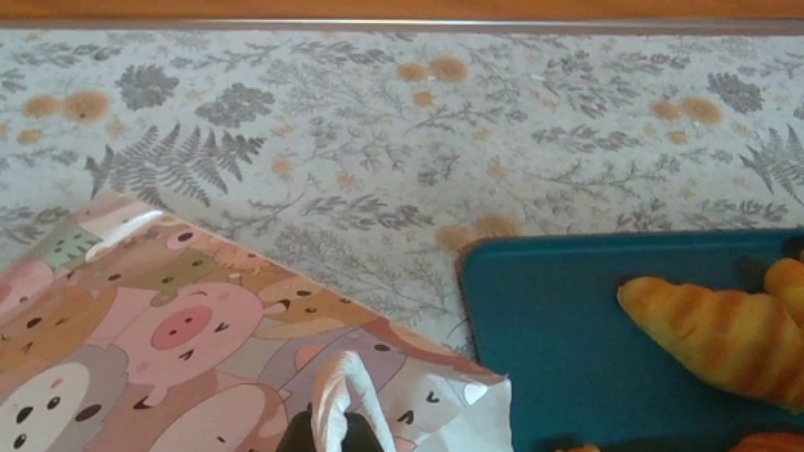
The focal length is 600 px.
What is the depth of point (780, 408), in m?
0.420
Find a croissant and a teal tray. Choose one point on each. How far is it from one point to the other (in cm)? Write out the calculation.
Croissant: pixel (738, 339), depth ≈ 40.0 cm
Teal tray: pixel (593, 382), depth ≈ 42.4 cm
Gap in the image plane ≈ 9.5 cm
Depth gap = 42.4 - 40.0 = 2.4 cm
Straight-line distance = √(gap in the image plane² + depth gap²) = √(9.5² + 2.4²) = 9.8 cm
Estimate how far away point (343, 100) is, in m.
0.576
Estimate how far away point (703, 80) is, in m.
0.629
